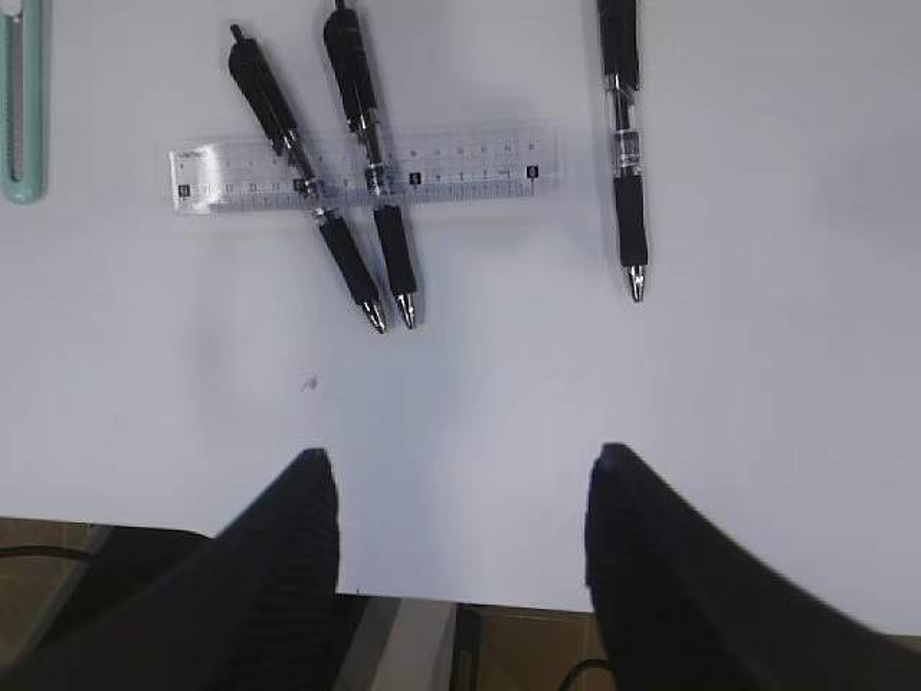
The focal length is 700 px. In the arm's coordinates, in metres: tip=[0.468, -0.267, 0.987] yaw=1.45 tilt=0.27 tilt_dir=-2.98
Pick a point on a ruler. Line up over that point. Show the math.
Ruler: pixel (461, 166)
Going straight down, the gripper lands at: (482, 303)
Gap right in the image: about -0.010 m
Gap up in the image: about 0.059 m
Image right, in the arm's axes = (cos(yaw), sin(yaw)) = (cos(1.45), sin(1.45)) = (0.121, 0.993)
Image up, in the arm's axes = (-sin(yaw), cos(yaw)) = (-0.993, 0.121)
Move = gap right * image right + gap up * image up = -0.010 * (0.121, 0.993) + 0.059 * (-0.993, 0.121) = (-0.060, -0.003) m
Goal = tip + move = (0.468, -0.267) + (-0.060, -0.003) = (0.408, -0.270) m
Length of the move = sqrt((-0.060)^2 + (-0.003)^2) = 0.060 m
Lined up already (within 0.02 m)? 0.060 >= 0.02, so no
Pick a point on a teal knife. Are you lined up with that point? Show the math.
Teal knife: pixel (22, 100)
Going straight down, the gripper lands at: (482, 303)
Gap right in the image: about -0.204 m
Gap up in the image: about 0.087 m
Image right, in the arm's axes = (cos(yaw), sin(yaw)) = (cos(1.45), sin(1.45)) = (0.121, 0.993)
Image up, in the arm's axes = (-sin(yaw), cos(yaw)) = (-0.993, 0.121)
Move = gap right * image right + gap up * image up = -0.204 * (0.121, 0.993) + 0.087 * (-0.993, 0.121) = (-0.111, -0.192) m
Goal = tip + move = (0.468, -0.267) + (-0.111, -0.192) = (0.357, -0.459) m
Length of the move = sqrt((-0.111)^2 + (-0.192)^2) = 0.222 m
Lined up (within 0.02 m)? 0.222 >= 0.02, so no
